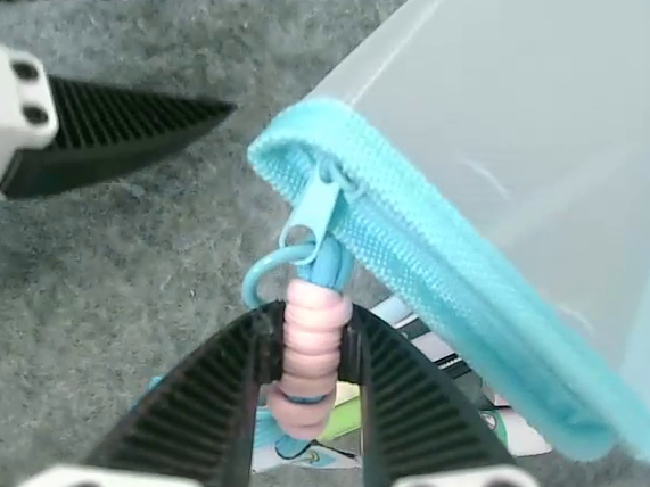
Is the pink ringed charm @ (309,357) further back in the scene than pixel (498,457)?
Yes.
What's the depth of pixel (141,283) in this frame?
0.215 m.
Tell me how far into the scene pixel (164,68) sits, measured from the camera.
0.208 m.
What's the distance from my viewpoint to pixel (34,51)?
0.204 m.
